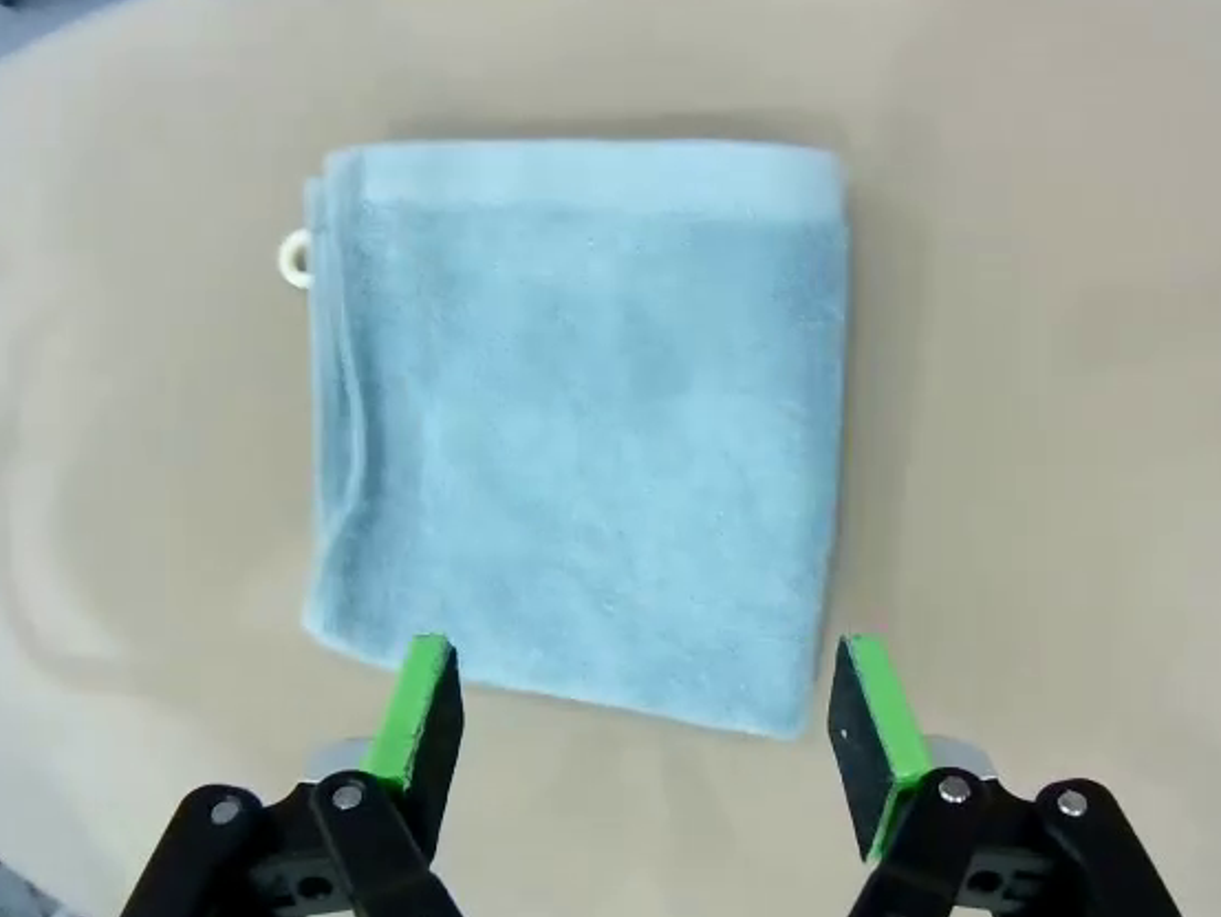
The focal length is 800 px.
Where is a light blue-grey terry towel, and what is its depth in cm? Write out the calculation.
Location: (580, 417)
Edges: (563, 697), (580, 142)
Apparent span = √((580 - 563)² + (697 - 142)²) = 555 px
Physical span ≈ 18.9 cm
Distance from the camera = focal length · physical span / apparent span = 800 · 18.9 / 555 = 27.2 cm
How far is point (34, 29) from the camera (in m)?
1.385
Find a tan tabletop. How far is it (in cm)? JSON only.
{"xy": [1087, 340], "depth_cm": 21.7}
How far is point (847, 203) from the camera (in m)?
0.229
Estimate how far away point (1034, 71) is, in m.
0.206
